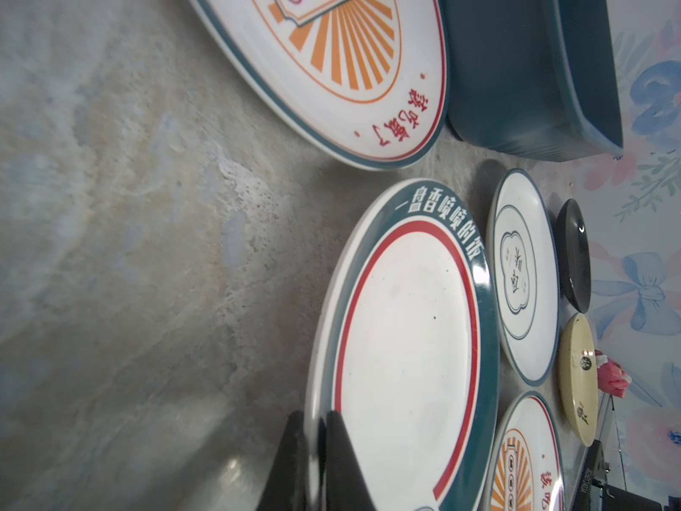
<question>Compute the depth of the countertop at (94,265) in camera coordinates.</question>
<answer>0.072 metres.</answer>
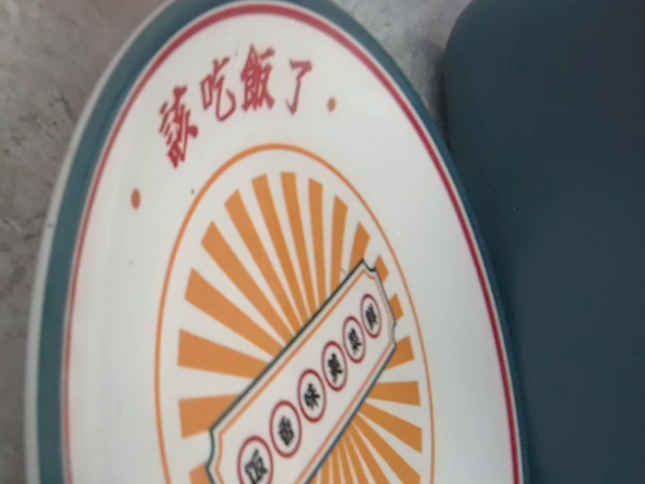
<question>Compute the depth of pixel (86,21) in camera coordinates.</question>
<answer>0.119 metres.</answer>
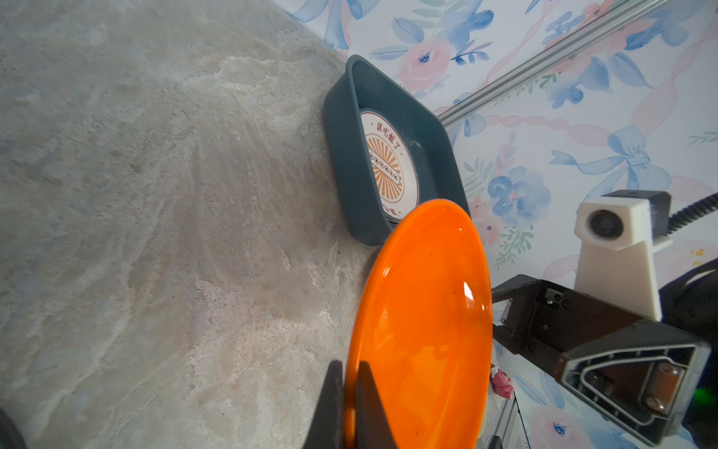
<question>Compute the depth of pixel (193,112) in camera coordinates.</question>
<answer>0.224 metres.</answer>
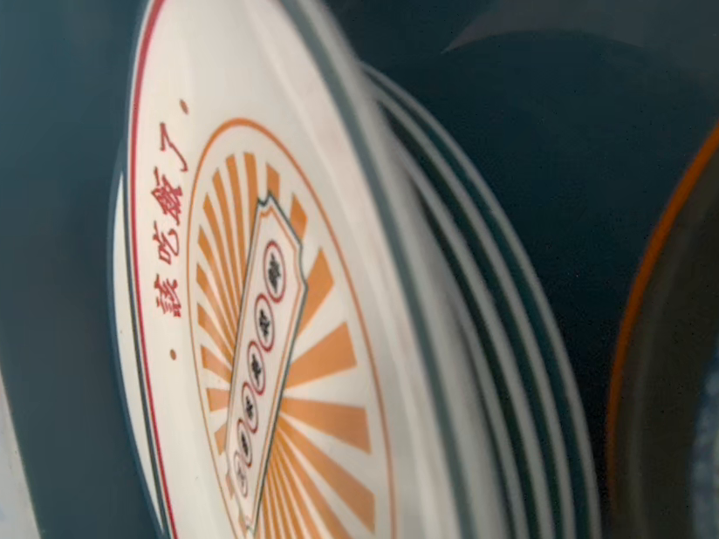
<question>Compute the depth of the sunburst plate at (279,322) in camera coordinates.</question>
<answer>0.126 metres.</answer>
